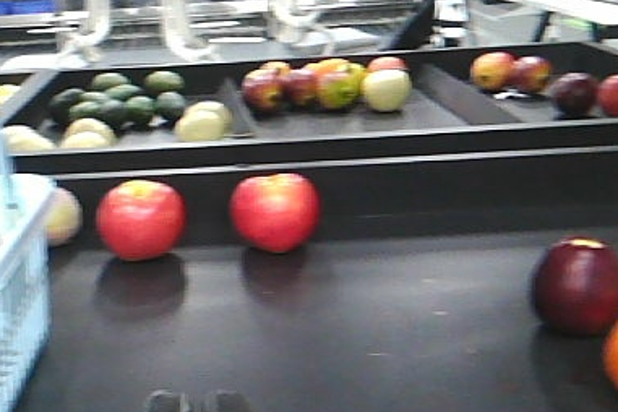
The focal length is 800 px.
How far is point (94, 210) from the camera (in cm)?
101.9
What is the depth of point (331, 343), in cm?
71.2
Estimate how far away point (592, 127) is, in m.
1.08
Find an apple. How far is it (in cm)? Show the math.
Position in the image: (274, 208)
Edge pixels: (231, 212), (318, 212)
Size in pixels = 318 − 231 = 87 px
Physical size ≈ 9.9 cm
Depth = focal length × physical size / size in pixels = 800 × 9.9 / 87 = 91.0 cm
